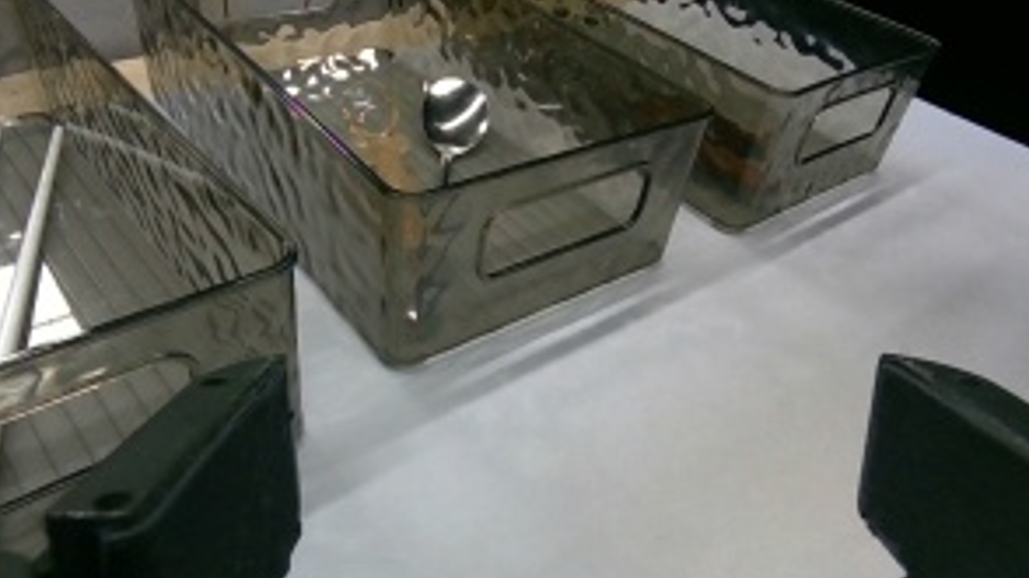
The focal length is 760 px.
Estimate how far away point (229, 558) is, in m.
0.078
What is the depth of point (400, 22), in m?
0.468
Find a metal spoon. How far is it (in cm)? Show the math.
Location: (456, 106)
Endpoints: (425, 131), (484, 131)
Size in pixels = 484 - 425 = 59 px
Real size ~ 3.1 cm
Depth = focal length * real size / size in pixels = 760 * 3.1 / 59 = 39.9 cm
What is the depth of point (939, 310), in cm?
35.9
